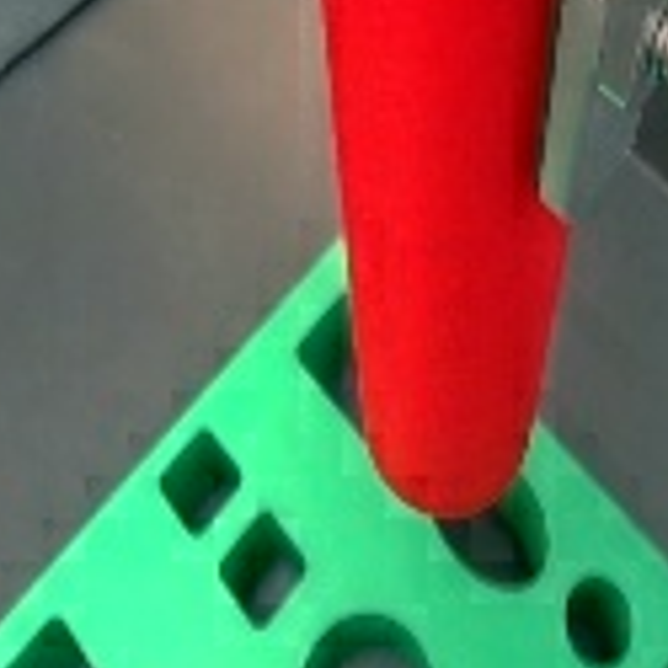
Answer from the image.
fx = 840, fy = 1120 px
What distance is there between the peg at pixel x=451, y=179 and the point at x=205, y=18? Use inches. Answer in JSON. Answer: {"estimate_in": 16.1}
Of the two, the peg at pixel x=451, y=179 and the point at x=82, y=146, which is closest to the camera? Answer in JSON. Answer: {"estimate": "peg at pixel x=451, y=179"}
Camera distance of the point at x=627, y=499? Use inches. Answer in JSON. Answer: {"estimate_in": 15.2}
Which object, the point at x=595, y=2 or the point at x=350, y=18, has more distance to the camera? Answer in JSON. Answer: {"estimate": "point at x=350, y=18"}
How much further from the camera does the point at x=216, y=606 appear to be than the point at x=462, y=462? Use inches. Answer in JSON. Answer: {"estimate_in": 5.2}
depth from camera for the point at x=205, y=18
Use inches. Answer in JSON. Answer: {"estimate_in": 20.1}
